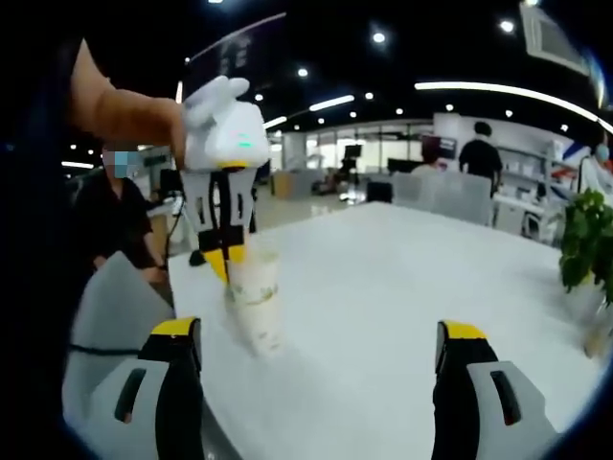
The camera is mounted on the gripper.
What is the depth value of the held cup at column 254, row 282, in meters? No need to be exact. 0.2
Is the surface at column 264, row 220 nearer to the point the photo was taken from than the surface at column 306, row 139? yes
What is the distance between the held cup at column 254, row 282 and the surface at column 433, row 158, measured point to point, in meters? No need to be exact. 3.1
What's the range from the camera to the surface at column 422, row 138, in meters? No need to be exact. 2.5
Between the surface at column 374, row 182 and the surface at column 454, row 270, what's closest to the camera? surface at column 454, row 270
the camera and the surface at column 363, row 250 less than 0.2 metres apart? no
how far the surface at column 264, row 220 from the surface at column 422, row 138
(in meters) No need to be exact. 3.2
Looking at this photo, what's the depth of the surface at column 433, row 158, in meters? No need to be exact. 2.5
